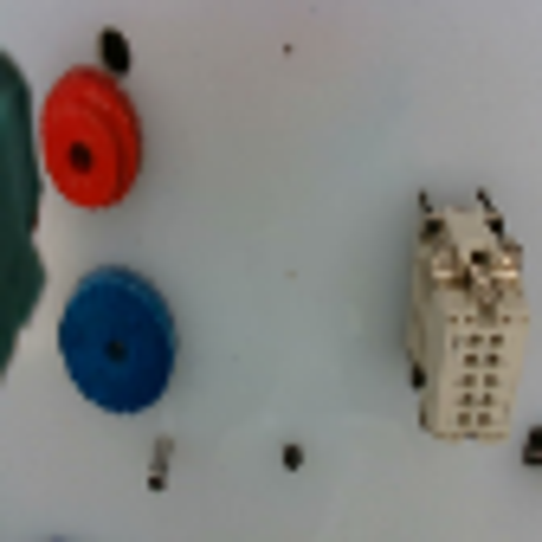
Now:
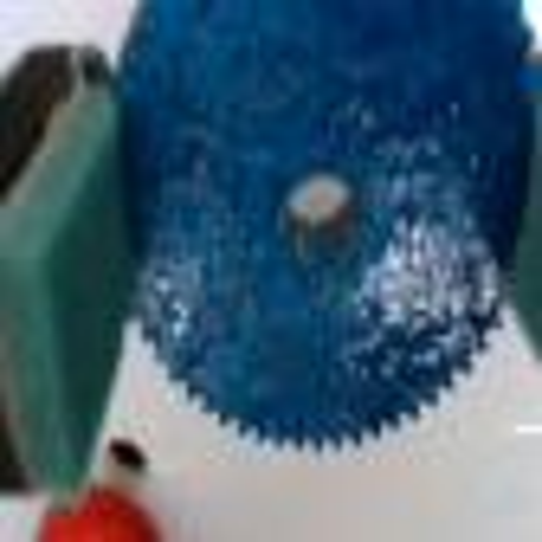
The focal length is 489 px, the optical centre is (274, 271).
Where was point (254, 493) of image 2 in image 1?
out of view
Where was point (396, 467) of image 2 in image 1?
out of view
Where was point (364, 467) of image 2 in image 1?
out of view
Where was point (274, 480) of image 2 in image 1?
out of view
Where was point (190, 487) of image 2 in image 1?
out of view
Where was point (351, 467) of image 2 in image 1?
out of view
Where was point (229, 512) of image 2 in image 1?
out of view
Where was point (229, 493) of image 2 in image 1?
out of view
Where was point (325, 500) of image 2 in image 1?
out of view
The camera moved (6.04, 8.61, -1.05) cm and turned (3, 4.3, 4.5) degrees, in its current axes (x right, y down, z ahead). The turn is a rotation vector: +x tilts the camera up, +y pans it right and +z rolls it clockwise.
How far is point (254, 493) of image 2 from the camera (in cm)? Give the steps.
In image 1: out of view, so can't triangulate
Depth ≈ 35.6 cm
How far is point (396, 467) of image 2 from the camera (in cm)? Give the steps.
In image 1: out of view, so can't triangulate
Depth ≈ 34.8 cm
